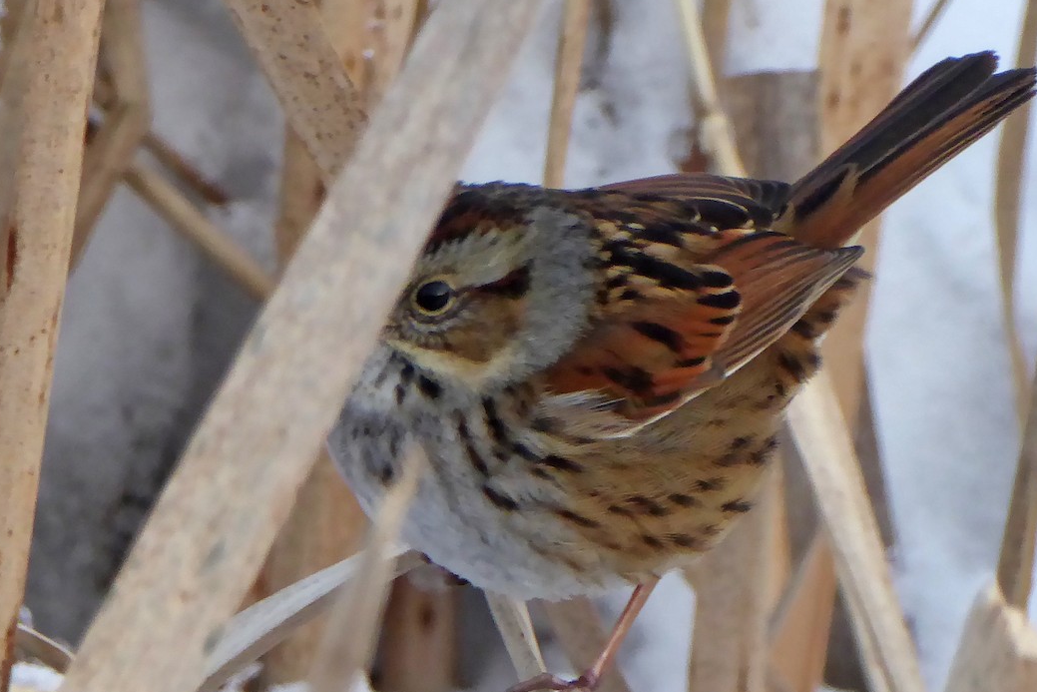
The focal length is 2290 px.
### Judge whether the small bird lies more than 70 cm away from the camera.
No

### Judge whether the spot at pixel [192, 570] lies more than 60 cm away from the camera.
No

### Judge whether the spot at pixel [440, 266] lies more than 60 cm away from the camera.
No

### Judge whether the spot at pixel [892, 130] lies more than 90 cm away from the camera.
No

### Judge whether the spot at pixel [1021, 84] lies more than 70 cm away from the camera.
No

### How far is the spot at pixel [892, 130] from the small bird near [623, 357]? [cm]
Approx. 6.4 cm

